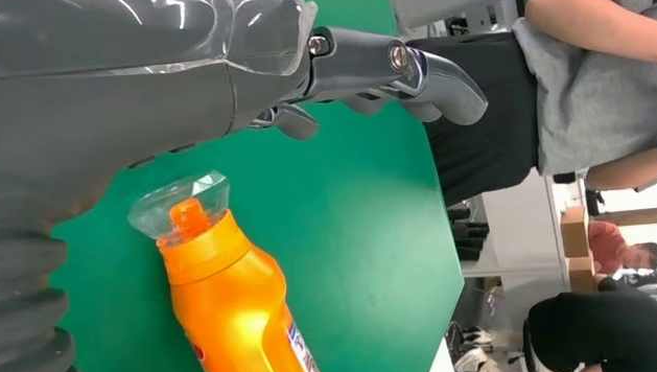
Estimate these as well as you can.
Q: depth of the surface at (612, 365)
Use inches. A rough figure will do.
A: Somewhere near 60 in.
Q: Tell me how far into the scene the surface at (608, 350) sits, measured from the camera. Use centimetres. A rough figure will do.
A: The camera is 153 cm from the surface at (608, 350).
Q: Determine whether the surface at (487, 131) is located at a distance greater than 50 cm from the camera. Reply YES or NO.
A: YES.
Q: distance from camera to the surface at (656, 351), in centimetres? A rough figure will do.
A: 148 cm or so.
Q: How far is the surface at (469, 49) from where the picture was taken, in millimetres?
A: Maybe 731 mm.
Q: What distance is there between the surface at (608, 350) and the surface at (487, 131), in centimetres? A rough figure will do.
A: About 129 cm apart.
